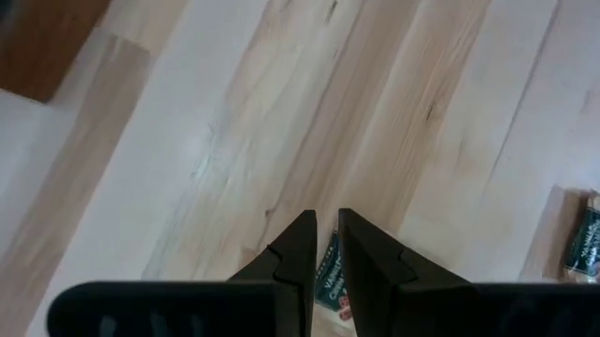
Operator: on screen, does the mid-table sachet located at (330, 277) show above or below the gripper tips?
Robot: Below.
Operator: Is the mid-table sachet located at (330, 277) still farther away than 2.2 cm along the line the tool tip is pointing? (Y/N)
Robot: Y.
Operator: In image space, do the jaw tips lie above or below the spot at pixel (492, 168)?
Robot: Below.
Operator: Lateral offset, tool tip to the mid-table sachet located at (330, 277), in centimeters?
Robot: 0.7 right
